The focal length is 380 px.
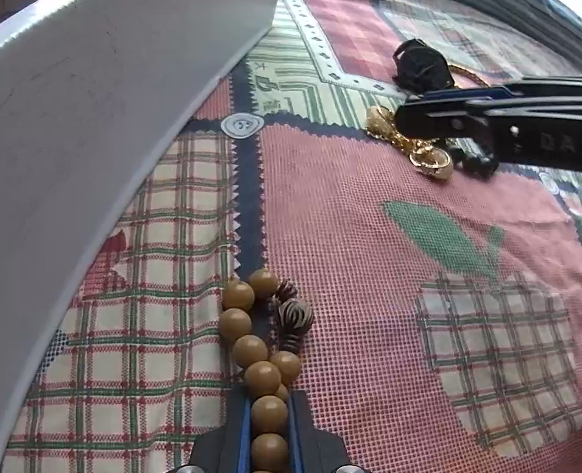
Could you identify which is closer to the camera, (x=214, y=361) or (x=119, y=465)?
(x=119, y=465)

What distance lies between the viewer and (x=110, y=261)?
0.134 meters

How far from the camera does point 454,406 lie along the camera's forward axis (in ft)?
0.427

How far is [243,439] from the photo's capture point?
80 mm

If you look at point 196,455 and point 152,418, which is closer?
point 196,455

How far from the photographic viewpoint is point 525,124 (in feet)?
0.345

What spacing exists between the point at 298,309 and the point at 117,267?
71 mm

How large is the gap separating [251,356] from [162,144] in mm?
111

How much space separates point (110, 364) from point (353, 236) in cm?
11.3

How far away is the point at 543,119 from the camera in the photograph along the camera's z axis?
0.099 m

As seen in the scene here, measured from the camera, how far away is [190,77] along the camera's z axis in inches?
6.74

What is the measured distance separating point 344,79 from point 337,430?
0.738 ft

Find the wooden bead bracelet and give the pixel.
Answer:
(266, 385)

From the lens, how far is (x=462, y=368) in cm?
14.2

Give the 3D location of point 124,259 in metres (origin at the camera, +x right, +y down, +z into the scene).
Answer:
(-0.064, 0.007, 0.136)

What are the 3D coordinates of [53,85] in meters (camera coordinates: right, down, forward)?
(-0.059, -0.042, 0.078)

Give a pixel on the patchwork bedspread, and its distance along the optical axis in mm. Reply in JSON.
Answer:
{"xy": [390, 245], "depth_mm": 170}

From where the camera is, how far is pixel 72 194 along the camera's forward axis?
10.6 cm

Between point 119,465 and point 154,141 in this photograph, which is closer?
point 119,465
